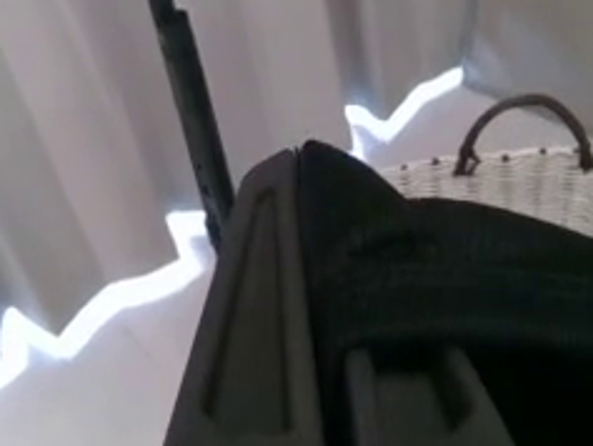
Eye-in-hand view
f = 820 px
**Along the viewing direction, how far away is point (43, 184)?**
124.5 centimeters

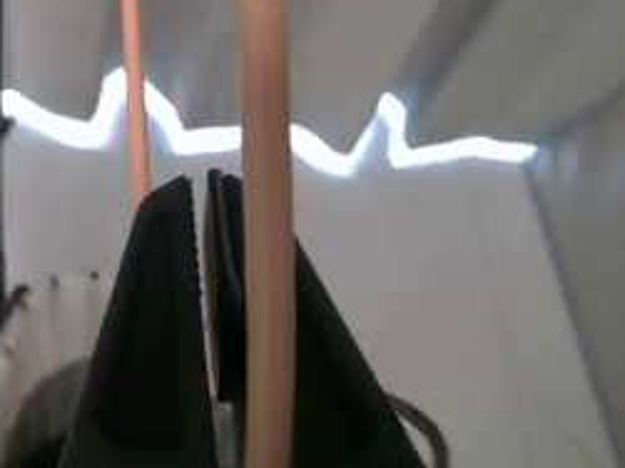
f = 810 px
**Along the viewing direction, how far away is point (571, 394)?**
131.9 centimeters

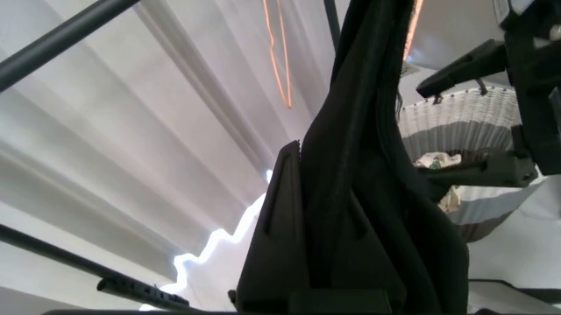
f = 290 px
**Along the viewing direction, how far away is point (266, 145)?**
133.6 centimeters

